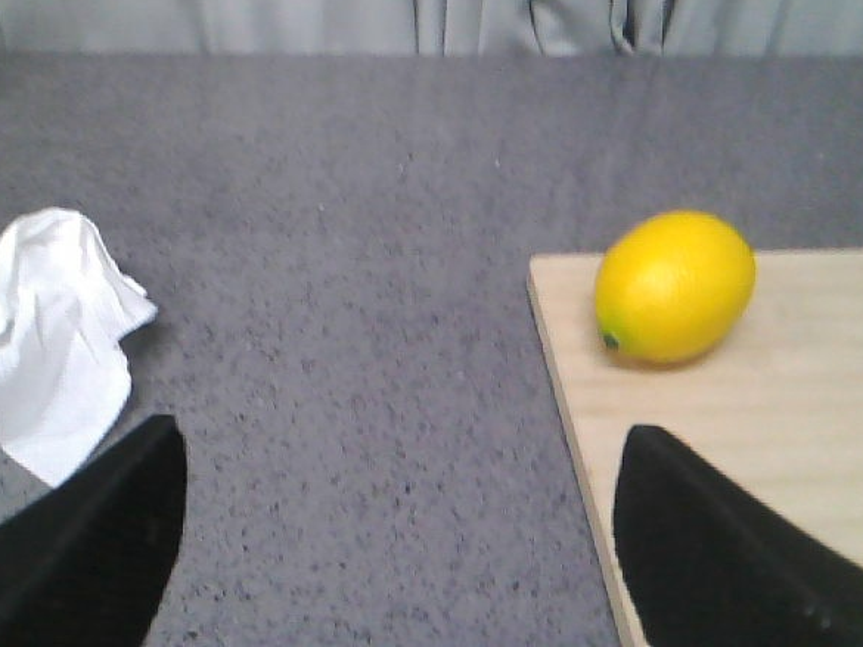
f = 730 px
Someone behind the camera is looking at the white tissue. Which way should they turn their head to see the lemon, right or left?
right

Reading across the image the way English is read, which one comes earlier, the lemon or the white tissue?
the white tissue

